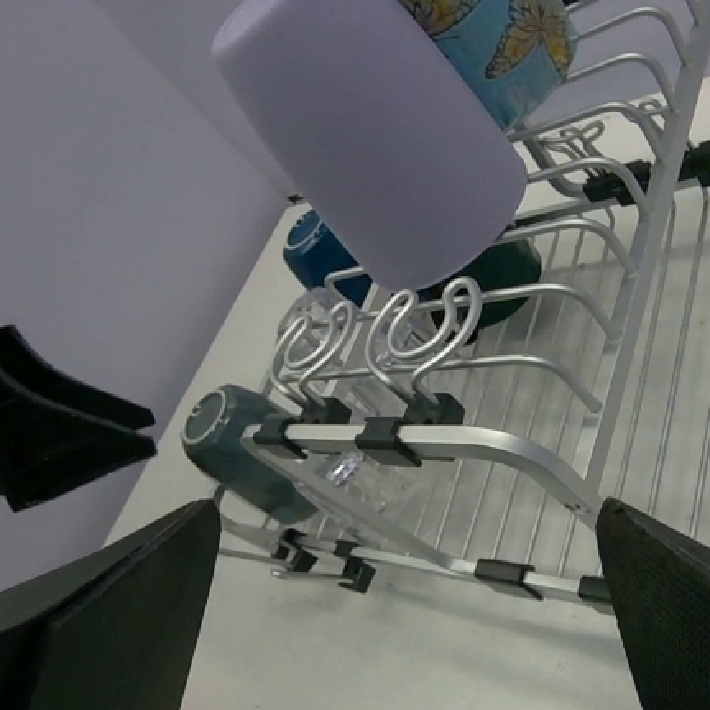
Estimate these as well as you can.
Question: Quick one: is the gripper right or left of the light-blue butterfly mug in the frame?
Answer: left

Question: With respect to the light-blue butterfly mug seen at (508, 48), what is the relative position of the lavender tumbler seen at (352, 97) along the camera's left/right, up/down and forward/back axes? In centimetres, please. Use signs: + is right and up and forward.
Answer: -5.7, -4.4, -5.0

